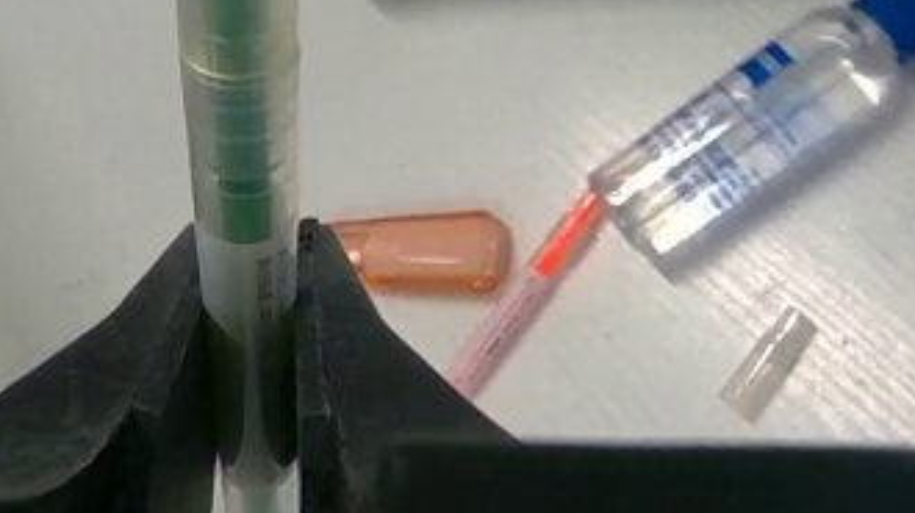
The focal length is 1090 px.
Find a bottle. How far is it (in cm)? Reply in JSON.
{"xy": [822, 79], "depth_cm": 30.0}
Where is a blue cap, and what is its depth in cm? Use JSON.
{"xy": [908, 6], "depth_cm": 29.6}
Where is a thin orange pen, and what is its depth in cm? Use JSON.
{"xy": [508, 320], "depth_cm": 34.6}
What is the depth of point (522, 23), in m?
0.388
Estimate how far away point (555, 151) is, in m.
0.363
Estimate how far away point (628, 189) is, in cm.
32.0
